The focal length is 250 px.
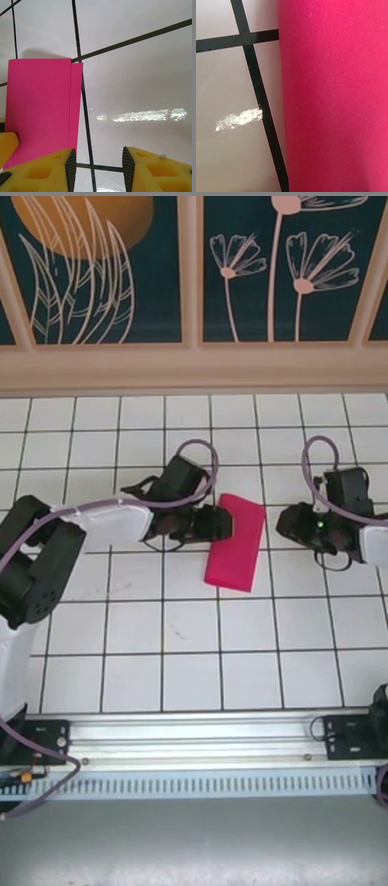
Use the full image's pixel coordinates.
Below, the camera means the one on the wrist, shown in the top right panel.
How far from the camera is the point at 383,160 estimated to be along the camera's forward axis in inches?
3.93

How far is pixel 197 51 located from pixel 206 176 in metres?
0.041

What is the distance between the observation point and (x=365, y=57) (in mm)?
96

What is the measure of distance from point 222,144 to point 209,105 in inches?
0.56

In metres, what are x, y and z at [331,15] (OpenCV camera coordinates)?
(0.013, -0.027, 0.086)

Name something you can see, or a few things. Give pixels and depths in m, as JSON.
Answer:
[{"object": "paper", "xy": [355, 118], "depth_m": 0.092}]

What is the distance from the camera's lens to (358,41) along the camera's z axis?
0.308 feet

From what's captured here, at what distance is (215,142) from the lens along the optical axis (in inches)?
3.46

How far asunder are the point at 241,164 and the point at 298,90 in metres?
0.034

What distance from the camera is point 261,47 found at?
96 mm

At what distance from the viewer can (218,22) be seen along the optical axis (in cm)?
9.0

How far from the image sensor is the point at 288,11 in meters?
0.085

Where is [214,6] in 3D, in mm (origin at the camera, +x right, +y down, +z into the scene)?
(-26, -30, 90)

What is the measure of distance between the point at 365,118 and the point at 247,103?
0.045 metres

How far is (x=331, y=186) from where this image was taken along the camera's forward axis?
0.086 metres
